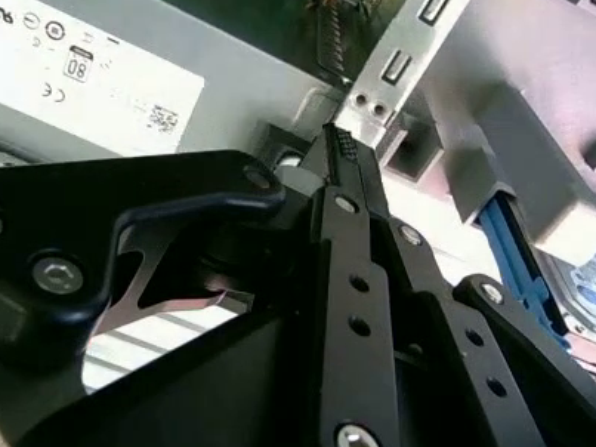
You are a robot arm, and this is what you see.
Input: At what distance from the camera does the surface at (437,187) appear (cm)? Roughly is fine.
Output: Around 40 cm.
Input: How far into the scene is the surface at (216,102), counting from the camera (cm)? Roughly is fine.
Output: Estimated at 21 cm.
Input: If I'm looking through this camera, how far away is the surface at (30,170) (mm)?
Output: It's 87 mm away.
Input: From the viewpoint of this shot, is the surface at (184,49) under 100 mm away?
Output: no
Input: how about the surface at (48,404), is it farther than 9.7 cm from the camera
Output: no
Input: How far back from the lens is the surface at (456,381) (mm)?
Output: Depth: 85 mm.
